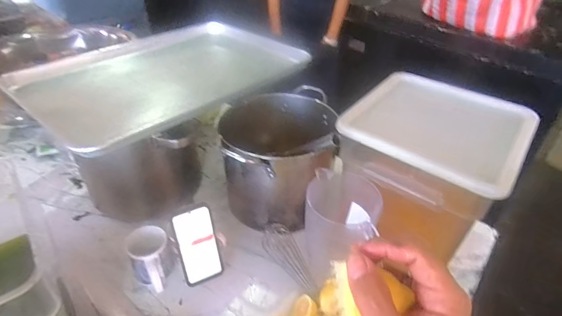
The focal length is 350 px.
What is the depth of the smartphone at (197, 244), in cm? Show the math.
Edge pixels: (189, 207), (207, 280)
Actual size across the view ≈ 14.8 cm
Apparent size = √((207 - 189)² + (280 - 207)²) = 75 px
Depth = focal length × actual size / apparent size = 350 × 14.8 / 75 = 69.1 cm
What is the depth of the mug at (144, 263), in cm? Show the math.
Edge pixels: (151, 225), (155, 292)
Actual size across the view ≈ 13.3 cm
Apparent size = √((155 - 151)² + (292 - 225)²) = 67 px
Depth = focal length × actual size / apparent size = 350 × 13.3 / 67 = 69.5 cm
